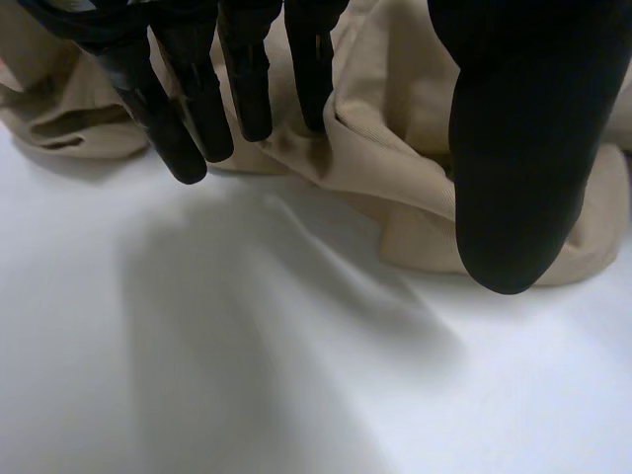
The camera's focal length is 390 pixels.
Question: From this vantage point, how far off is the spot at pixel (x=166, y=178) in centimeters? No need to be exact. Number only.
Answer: 24

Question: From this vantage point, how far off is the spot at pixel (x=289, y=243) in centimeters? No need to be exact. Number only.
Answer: 23

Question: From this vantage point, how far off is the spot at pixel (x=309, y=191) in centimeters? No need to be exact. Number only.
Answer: 25

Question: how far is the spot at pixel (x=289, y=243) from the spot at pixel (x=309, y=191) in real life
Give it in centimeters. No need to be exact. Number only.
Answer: 4

